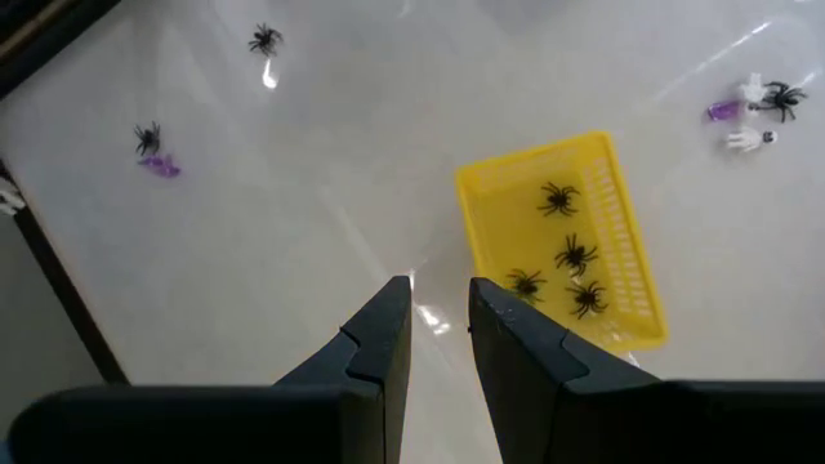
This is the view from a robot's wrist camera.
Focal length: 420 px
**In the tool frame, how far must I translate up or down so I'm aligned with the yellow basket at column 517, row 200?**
The gripper should go 0.042 metres down.

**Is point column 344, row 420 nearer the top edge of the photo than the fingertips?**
No.

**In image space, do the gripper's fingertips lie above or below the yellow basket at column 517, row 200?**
In the picture, the gripper's fingertips are below the yellow basket at column 517, row 200.

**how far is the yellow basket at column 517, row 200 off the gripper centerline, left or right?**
Looks like 0.078 metres to the right.

